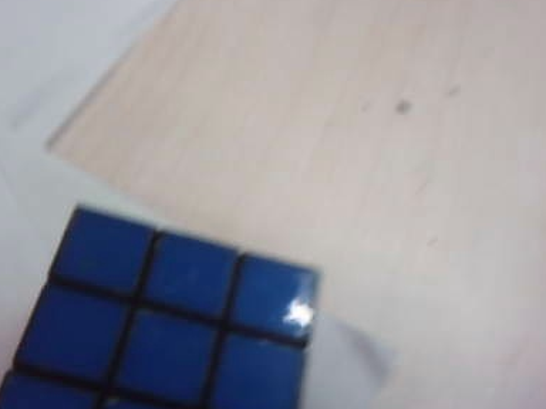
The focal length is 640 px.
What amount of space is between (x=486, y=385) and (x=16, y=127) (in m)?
0.17

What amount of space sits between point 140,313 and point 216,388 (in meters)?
0.02

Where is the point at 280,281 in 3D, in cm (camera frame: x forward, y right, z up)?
(14.2, 0.2, -1.7)

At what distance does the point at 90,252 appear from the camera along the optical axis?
13.7cm

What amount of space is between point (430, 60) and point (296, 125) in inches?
2.67

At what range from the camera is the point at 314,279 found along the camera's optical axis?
0.14 m

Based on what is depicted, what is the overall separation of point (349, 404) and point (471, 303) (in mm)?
56

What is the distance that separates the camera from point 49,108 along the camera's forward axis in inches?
8.62

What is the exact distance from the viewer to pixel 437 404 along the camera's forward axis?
19.5 centimetres

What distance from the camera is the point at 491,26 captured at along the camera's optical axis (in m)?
0.28

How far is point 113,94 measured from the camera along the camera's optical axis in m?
0.23

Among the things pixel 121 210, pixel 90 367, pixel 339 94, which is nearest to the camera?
pixel 90 367

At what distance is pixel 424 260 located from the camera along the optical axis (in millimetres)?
218

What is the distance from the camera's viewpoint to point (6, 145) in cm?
20.9

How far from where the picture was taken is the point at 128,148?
218 mm

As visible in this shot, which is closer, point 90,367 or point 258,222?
point 90,367

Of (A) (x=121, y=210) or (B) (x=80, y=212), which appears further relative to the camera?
(A) (x=121, y=210)

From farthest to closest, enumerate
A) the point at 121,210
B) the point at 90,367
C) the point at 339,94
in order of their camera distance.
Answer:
the point at 339,94 > the point at 121,210 > the point at 90,367

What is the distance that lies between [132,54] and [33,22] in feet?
0.12

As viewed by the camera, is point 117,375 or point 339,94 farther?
point 339,94

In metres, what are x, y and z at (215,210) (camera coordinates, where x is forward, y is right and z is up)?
(0.212, -0.019, -0.002)

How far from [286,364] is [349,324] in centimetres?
7.2

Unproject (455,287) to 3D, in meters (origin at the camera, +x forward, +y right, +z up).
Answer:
(0.216, 0.061, -0.028)
